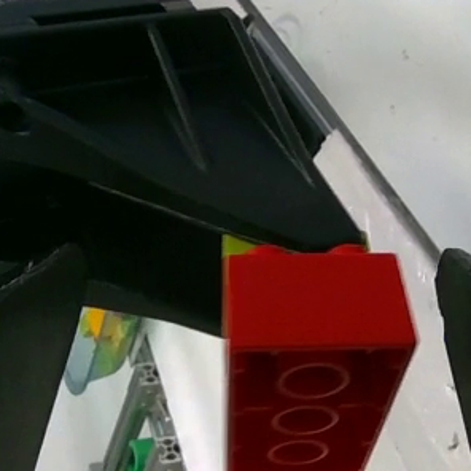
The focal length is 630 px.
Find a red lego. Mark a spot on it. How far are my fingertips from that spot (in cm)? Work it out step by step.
Where the fingertips would meet: pixel (259, 257), depth ≈ 14.9 cm
Red lego: pixel (317, 325), depth ≈ 10.7 cm
Ahead = object depth − fingertip depth = 10.7 − 14.9 = -4.2 cm
Right of the fingertips ≈ 1.1 cm
Down from the fingertips ≈ 0.7 cm
Total distance = √(ahead² + right² + down²) = √((-4.2)² + 1.1² + 0.7²) = 4.4 cm
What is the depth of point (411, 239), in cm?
46.0
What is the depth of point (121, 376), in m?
1.021
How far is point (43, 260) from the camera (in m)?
0.128
